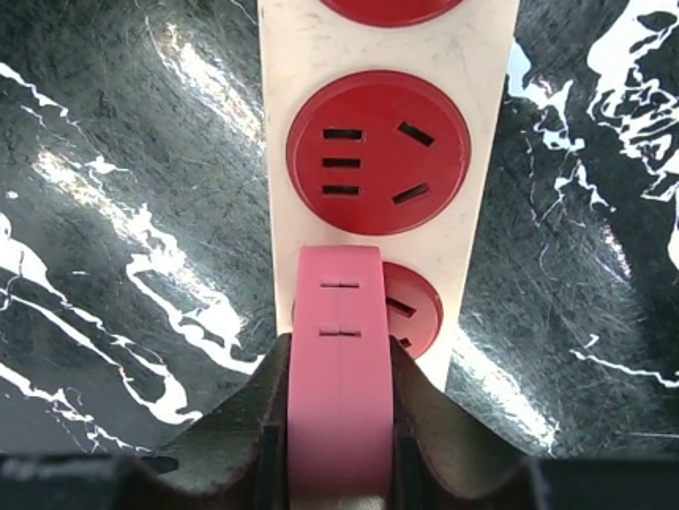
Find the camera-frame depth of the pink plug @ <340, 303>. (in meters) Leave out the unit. 0.12
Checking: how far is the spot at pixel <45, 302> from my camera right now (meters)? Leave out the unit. 0.19
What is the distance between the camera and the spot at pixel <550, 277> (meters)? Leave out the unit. 0.18
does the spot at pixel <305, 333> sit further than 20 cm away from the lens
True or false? false
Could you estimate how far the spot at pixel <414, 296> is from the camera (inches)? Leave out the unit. 6
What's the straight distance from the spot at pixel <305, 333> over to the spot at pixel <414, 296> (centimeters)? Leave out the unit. 4
